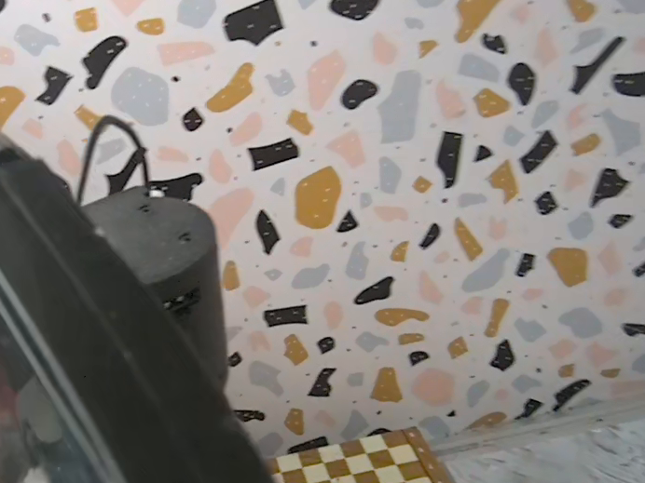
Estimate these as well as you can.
I'm trying to tell which is farther from the camera, point (536, 251) or point (170, 151).
point (536, 251)
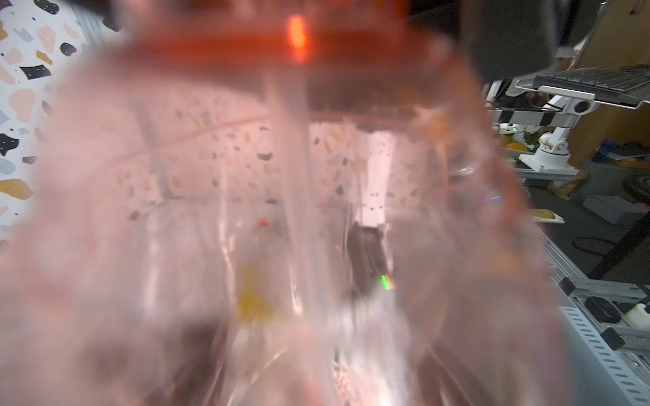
I'm trying to tell which is farther from the camera, point (52, 29) or point (507, 73).
point (52, 29)
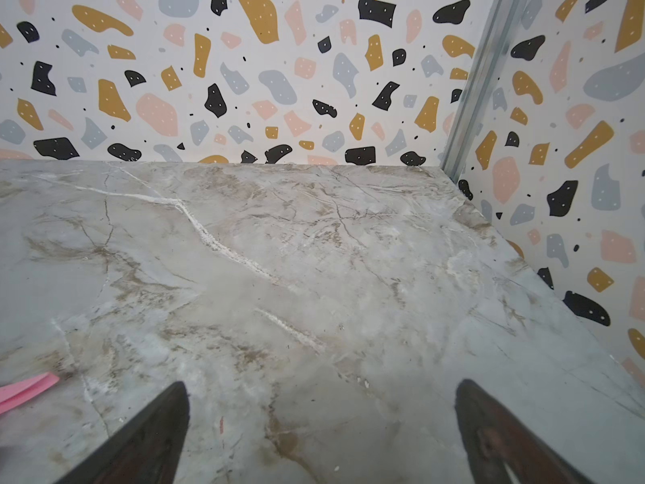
I'm trying to tell which is farther from the camera, point (509, 74) or point (619, 357).
point (509, 74)
